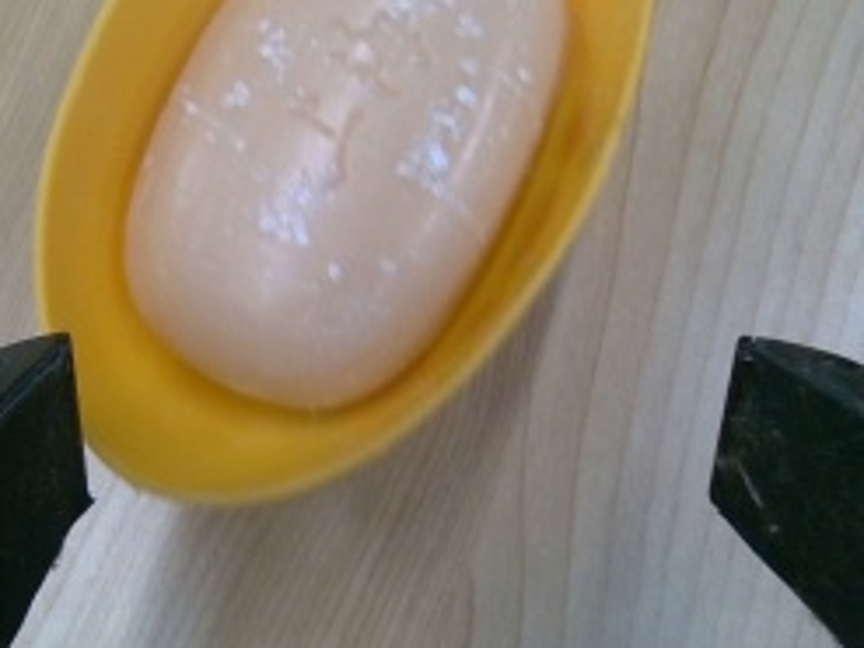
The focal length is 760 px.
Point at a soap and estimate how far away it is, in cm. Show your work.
Pixel: (355, 117)
Edges: (187, 68), (497, 223)
Apparent size = sqrt((497 - 187)^2 + (223 - 68)^2) = 347 px
Actual size ≈ 6.2 cm
Distance = focal length * actual size / apparent size = 760 * 6.2 / 347 = 13.6 cm
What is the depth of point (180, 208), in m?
0.131
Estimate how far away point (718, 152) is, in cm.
16.6
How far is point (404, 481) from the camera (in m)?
0.156
